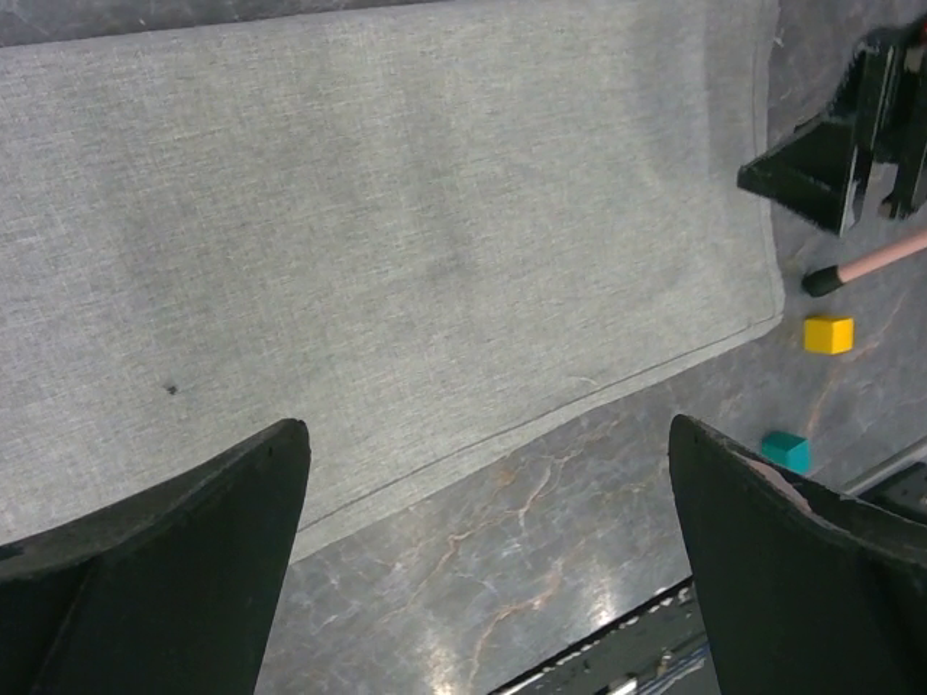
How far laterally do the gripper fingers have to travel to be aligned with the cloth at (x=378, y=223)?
left by 5.5 cm

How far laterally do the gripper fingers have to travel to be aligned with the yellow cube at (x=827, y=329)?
right by 26.2 cm

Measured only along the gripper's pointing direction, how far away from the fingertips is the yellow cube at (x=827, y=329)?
23.6 cm

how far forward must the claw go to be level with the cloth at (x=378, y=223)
16.9 cm

